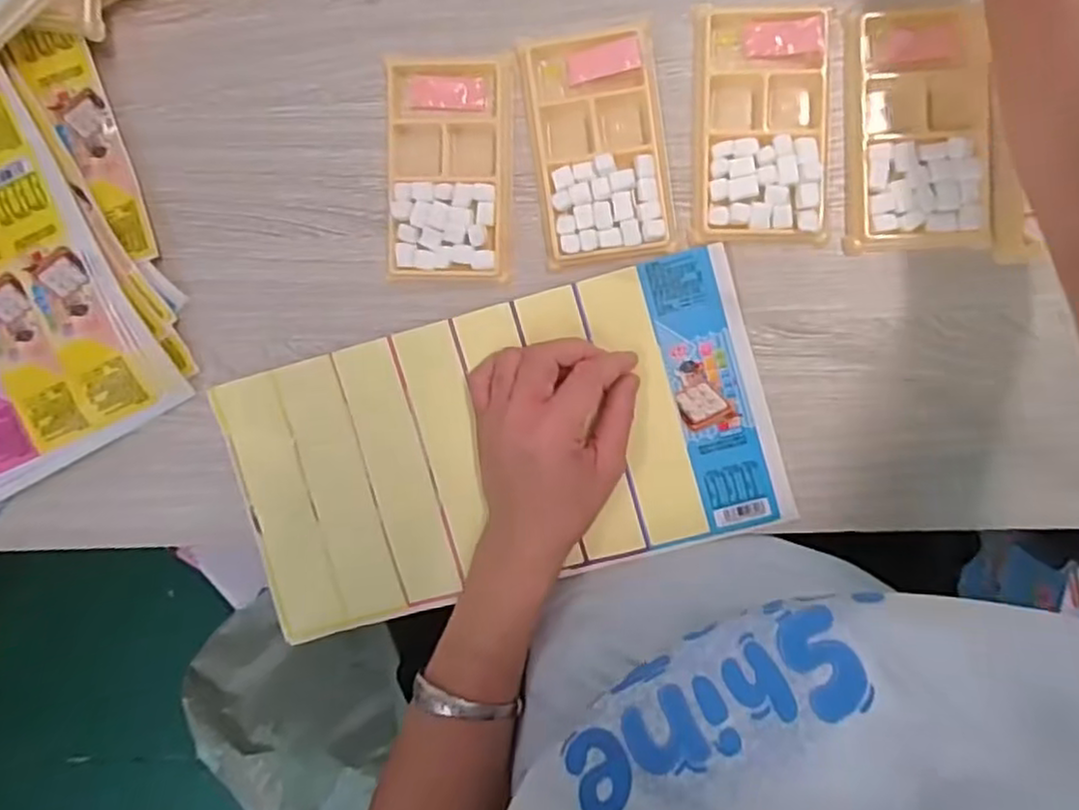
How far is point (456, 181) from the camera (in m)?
0.404
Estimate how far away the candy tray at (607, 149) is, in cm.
39.9
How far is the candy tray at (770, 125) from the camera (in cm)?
39.1
